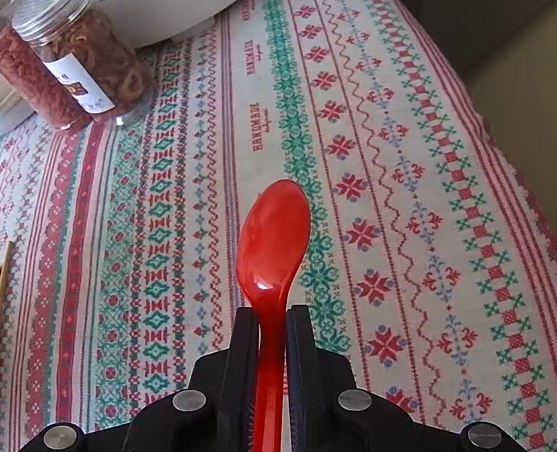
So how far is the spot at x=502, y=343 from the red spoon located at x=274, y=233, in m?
0.116 m
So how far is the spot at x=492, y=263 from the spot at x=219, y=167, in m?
0.168 m
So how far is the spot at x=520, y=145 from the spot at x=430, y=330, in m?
0.512 m
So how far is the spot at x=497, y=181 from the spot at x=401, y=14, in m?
0.163 m
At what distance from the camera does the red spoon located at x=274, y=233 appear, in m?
0.120 m
